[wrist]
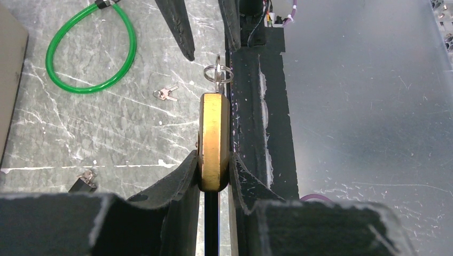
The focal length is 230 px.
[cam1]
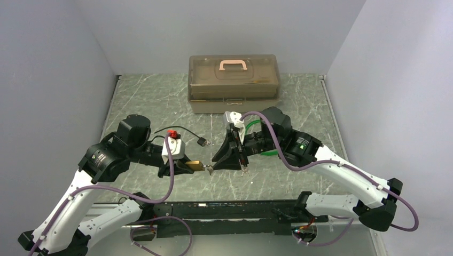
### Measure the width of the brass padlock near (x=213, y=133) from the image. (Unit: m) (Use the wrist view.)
0.014

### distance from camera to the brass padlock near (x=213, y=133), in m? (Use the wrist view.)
0.104

